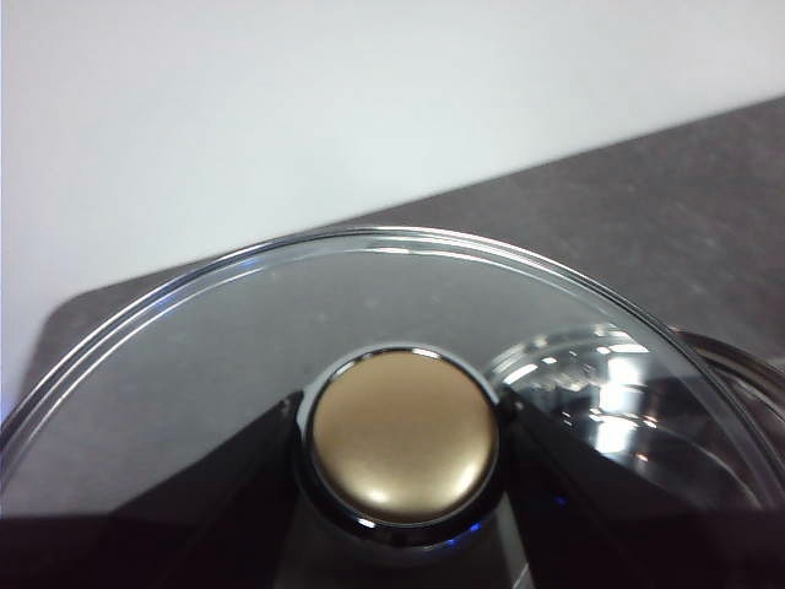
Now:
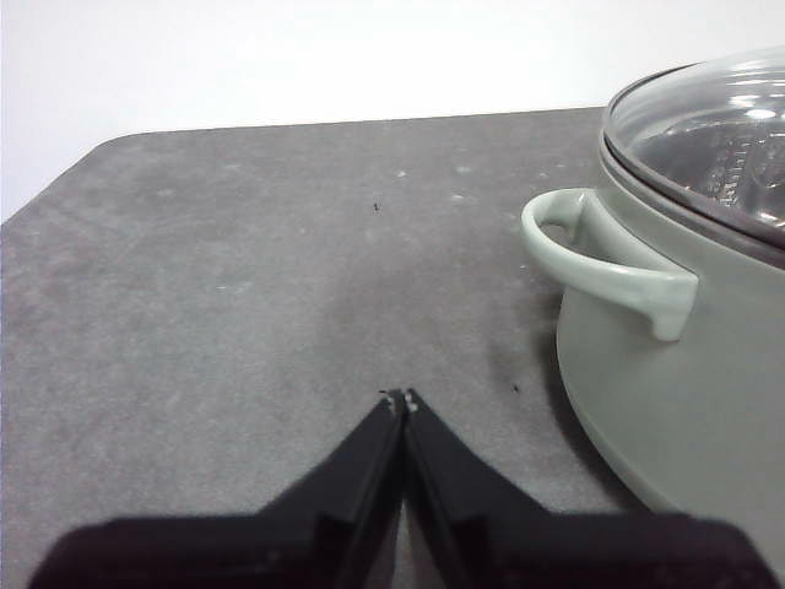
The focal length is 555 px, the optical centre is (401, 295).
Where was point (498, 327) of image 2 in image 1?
hidden
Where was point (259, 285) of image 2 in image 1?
hidden
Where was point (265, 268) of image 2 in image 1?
hidden
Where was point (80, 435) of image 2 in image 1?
out of view
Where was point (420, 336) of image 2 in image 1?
hidden
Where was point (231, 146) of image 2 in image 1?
hidden
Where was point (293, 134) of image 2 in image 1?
hidden
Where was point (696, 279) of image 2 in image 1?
out of view
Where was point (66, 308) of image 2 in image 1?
hidden
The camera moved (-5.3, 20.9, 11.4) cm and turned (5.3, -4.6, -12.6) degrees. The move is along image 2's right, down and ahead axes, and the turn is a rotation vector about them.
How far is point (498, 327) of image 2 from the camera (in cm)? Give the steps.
Same point in image 1: hidden, so can't triangulate
Depth by eye ≈ 34.8 cm
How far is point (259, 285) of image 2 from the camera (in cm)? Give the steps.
Same point in image 1: hidden, so can't triangulate
Depth by eye ≈ 40.2 cm
